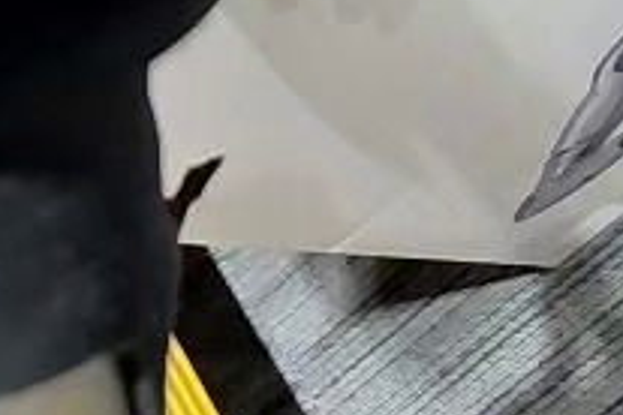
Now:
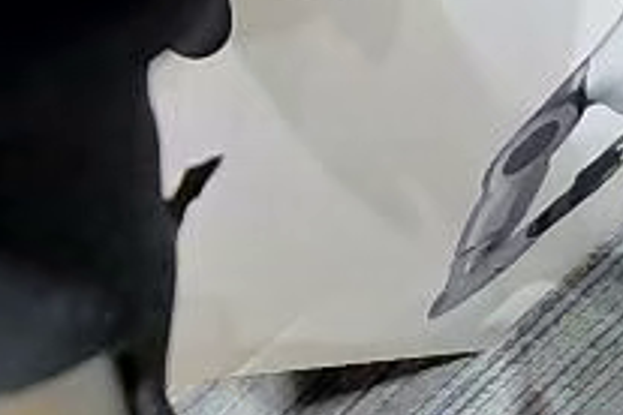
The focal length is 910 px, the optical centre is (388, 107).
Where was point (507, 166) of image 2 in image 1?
[617, 64]
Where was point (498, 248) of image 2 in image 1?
[591, 153]
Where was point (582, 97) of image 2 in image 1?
out of view
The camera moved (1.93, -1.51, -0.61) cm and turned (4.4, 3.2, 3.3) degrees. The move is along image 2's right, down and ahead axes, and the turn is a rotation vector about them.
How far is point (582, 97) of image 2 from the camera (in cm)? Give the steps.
Same point in image 1: out of view, so can't triangulate
Depth ~ 35.3 cm
